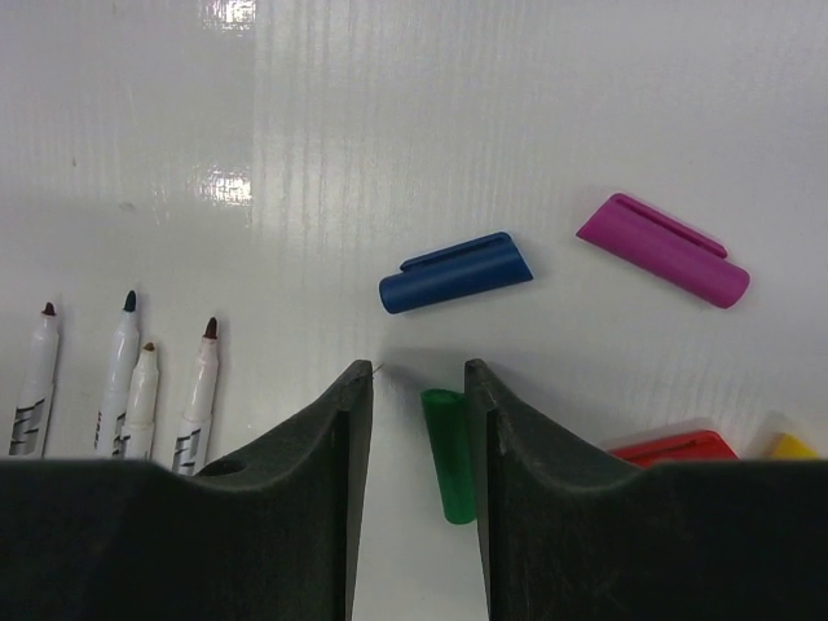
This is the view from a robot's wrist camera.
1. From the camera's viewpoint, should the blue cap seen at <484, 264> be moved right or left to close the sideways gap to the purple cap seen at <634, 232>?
right
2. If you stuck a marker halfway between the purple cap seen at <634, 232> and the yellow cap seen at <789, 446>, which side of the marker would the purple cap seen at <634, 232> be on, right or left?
left
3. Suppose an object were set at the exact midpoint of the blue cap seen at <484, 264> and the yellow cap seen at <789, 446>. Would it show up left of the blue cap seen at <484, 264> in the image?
no
